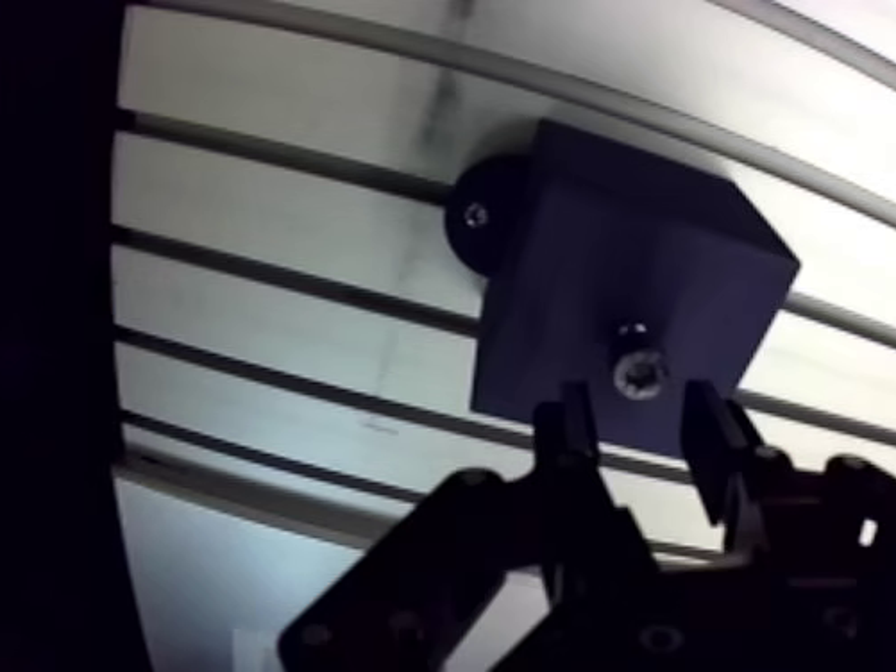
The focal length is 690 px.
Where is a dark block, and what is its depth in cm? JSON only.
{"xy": [644, 245], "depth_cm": 17.4}
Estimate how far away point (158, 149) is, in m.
0.228
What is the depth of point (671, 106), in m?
0.221
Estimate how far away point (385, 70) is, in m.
0.216
